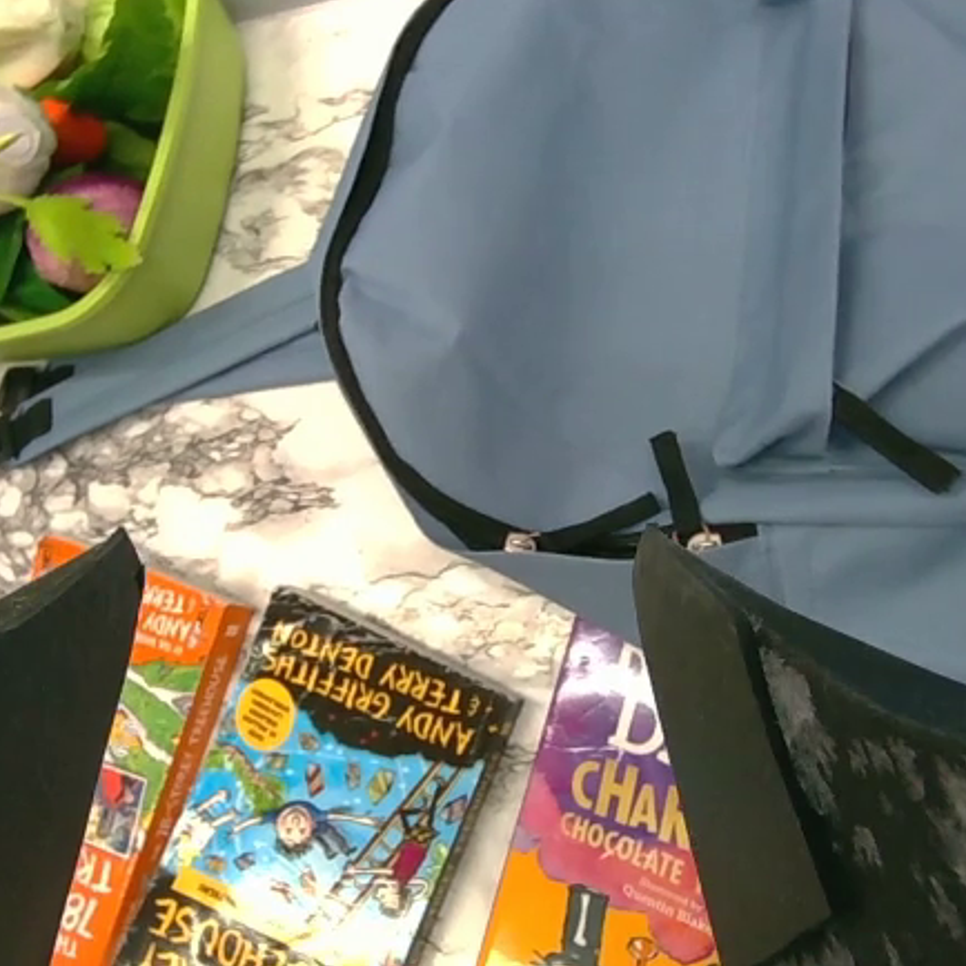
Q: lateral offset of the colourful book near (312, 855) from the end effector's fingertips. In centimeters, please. Left 4.1 centimeters.
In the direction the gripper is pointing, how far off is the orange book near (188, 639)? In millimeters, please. 128 millimeters.
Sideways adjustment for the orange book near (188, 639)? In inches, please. Left 4.4 inches.
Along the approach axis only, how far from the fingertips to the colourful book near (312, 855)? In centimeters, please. 2.7 centimeters.
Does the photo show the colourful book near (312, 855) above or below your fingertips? Below.
